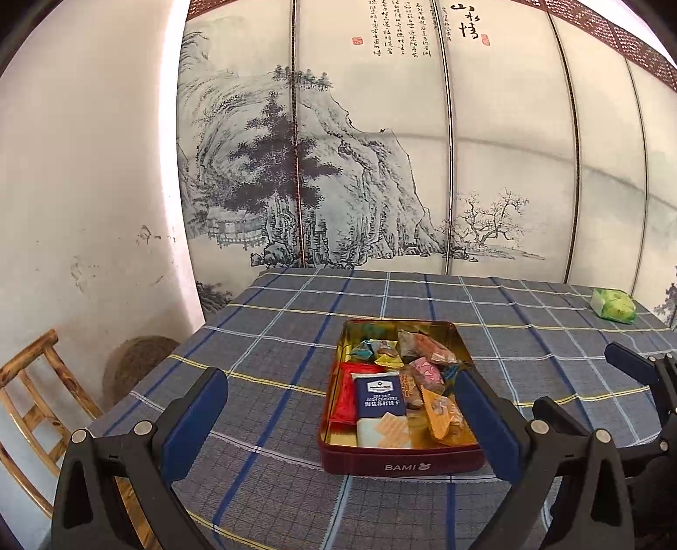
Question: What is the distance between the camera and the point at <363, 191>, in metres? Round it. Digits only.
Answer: 0.83

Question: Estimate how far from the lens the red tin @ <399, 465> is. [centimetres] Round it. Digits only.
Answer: 20

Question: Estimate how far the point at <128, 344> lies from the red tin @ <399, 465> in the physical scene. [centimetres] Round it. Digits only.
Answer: 99

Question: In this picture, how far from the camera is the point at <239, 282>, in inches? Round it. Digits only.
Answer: 39

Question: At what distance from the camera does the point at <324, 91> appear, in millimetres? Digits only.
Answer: 721

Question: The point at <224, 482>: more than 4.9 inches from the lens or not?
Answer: Yes

